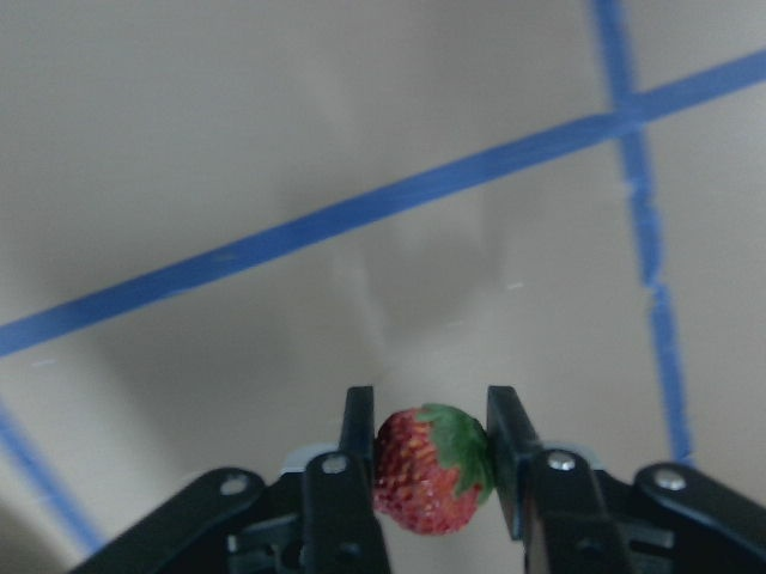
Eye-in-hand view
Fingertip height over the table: 0.05 metres
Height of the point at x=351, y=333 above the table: 0.00 metres
